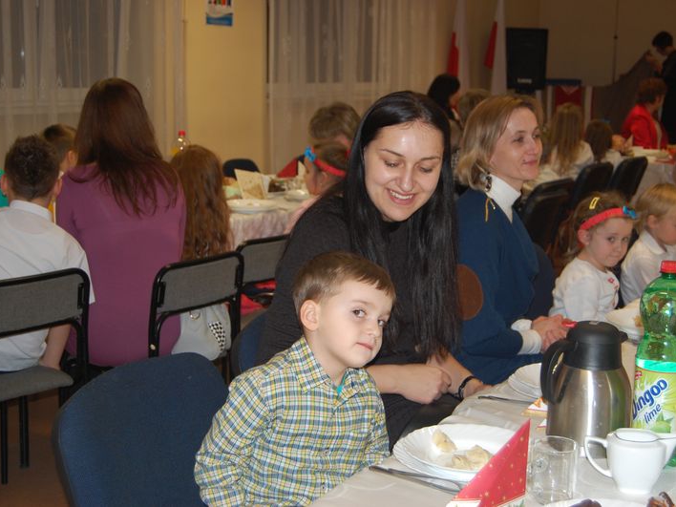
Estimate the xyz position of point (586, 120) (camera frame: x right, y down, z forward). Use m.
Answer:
(3.19, -1.70, 11.74)

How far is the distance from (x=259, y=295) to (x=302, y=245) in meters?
2.22

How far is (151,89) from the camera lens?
678 cm

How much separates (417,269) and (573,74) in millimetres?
10908

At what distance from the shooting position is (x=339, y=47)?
27.9ft

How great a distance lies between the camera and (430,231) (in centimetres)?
228

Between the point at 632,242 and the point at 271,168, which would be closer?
the point at 632,242

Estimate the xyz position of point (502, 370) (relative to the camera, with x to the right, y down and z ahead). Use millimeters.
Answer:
(491, 350, 2731)

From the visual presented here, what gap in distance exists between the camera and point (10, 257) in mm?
3202

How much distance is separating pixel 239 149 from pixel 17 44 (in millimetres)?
2261

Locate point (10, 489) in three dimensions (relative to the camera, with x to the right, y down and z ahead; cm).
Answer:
(-119, 85, 333)

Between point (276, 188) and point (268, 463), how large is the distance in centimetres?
372

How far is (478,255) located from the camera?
2673 mm

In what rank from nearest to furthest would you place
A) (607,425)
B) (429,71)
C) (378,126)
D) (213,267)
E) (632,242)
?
1. (607,425)
2. (378,126)
3. (213,267)
4. (632,242)
5. (429,71)

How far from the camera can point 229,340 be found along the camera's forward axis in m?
3.68

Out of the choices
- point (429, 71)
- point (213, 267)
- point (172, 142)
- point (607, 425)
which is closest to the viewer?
point (607, 425)

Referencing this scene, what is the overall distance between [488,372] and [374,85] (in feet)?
21.7

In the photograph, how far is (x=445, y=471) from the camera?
4.86ft

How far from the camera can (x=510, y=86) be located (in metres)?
11.1

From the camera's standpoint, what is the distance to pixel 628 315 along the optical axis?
8.35ft

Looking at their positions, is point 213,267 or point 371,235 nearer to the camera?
point 371,235

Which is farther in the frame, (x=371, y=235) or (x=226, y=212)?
(x=226, y=212)

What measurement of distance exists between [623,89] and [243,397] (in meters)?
11.0
